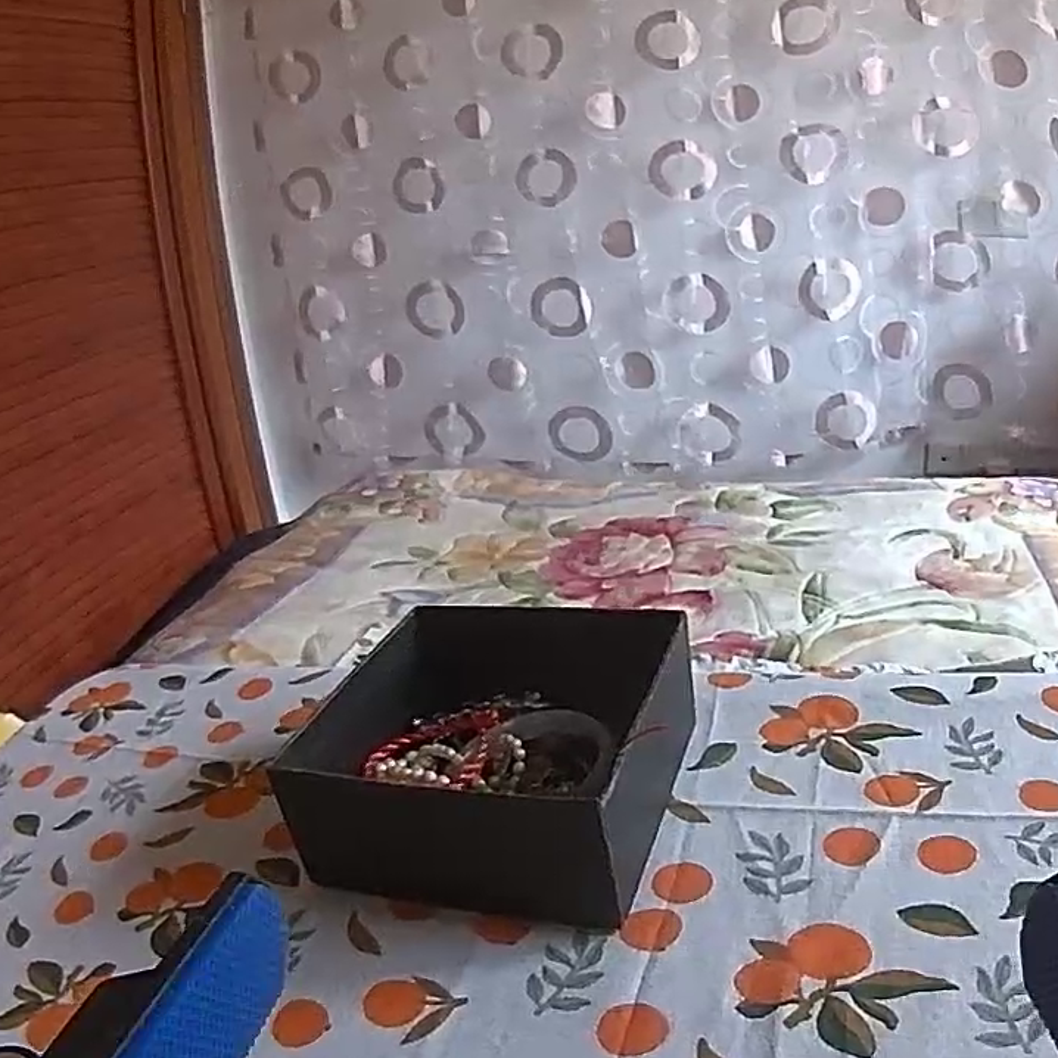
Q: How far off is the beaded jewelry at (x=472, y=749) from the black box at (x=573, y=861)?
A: 9.1 centimeters.
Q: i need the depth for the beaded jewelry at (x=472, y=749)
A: 35.2 centimeters.
